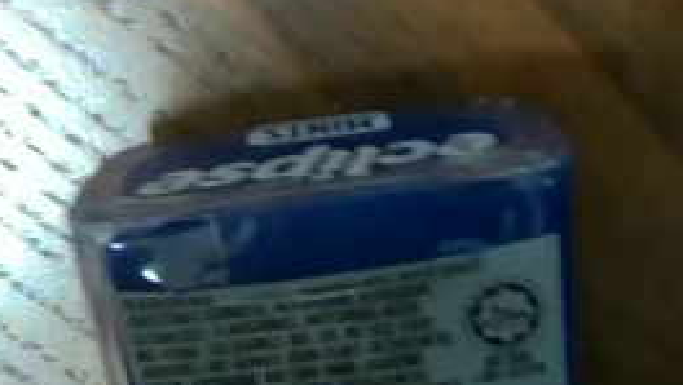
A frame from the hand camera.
Question: What's the distance to the spot at x=223, y=308 from the camera position? Tell me briefly.
Answer: Approximately 0.064 m.

Question: What's the distance to the spot at x=342, y=19 from the camera position? Tell me briefly.
Answer: Approximately 0.080 m.

Question: What's the distance to the spot at x=280, y=83 from the camera position? Tell me briefly.
Answer: Approximately 0.082 m.

Question: What's the distance to the spot at x=329, y=228 from the camera position? Tell me briefly.
Answer: Approximately 0.062 m.

